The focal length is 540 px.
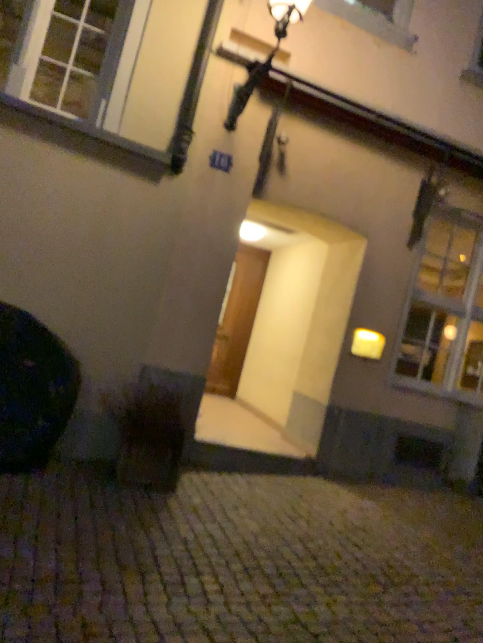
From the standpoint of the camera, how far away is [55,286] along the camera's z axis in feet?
15.5

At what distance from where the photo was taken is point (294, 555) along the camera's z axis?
3.51 meters

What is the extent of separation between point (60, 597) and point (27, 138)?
359 centimetres

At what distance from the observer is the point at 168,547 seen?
11.0 feet

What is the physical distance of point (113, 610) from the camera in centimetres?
254

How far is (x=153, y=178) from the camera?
4.94 meters

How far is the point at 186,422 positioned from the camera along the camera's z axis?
458 cm

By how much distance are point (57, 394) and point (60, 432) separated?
13.7 inches

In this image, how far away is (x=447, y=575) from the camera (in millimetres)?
3691

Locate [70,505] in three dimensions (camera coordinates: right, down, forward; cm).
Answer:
(-118, 132, 373)

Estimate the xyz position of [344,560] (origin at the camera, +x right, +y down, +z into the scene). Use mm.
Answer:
(687, 1626, 3576)

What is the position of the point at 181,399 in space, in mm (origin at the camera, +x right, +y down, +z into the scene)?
(-503, 718, 4570)

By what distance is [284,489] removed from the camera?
15.4 ft

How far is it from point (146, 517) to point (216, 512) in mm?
547

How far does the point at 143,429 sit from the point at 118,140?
8.38 feet

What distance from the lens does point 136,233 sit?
493 centimetres

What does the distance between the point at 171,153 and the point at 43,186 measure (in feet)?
3.81
